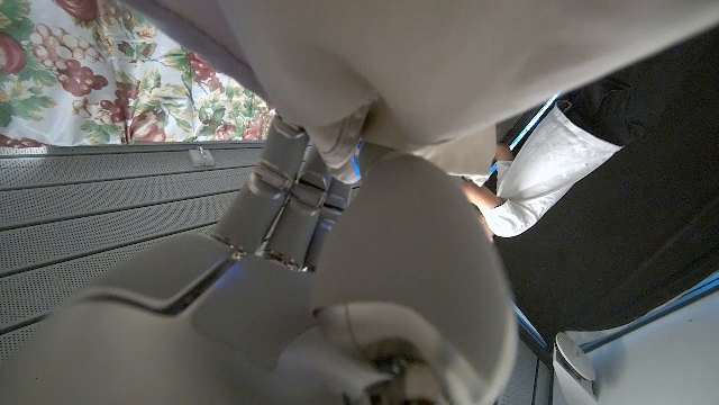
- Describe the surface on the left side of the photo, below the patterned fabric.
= It is a grey, slatted surface covered in tiny perforations.
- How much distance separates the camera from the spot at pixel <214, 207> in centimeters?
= 139
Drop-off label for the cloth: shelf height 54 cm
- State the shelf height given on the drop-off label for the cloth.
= The label gives a shelf height of 54 cm.
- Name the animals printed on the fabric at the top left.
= The fabric at the top left is printed with fruit and leaves, not animals.
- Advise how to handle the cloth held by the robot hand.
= Grip it firmly but gently, without snagging it.
